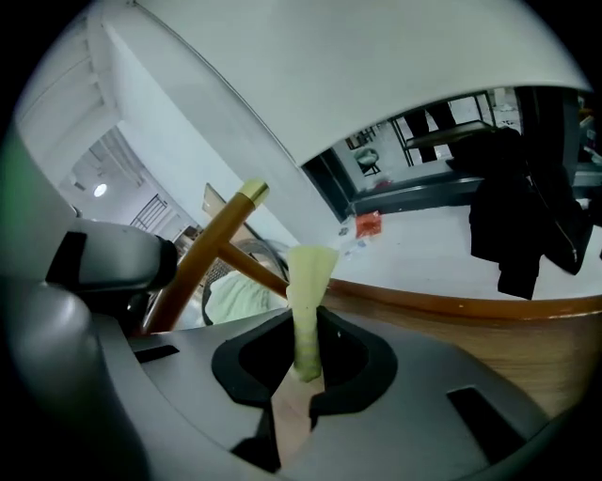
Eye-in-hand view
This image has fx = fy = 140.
Query: Could you estimate how far the point at 380,261 is from the camera?
[A] 4.7 inches [B] 17.3 inches [C] 9.0 inches [D] 33.3 inches
Result: [B]
Query: I want to know how far the point at 358,187 is from the point at 308,306.
[A] 20.7 inches [B] 34.1 inches
Result: [B]
Query: Depth ordering question: the point at 308,306 in front of the point at 349,149 relative to the camera?
[A] No [B] Yes
Result: [B]
Query: How far off is the point at 358,187 from whoever took this picture?
[A] 15.0 inches [B] 31.9 inches
Result: [B]
Query: What's the distance from my viewpoint to the point at 402,176?
[A] 12.8 inches [B] 6.4 inches [C] 51.3 inches [D] 25.7 inches
Result: [D]
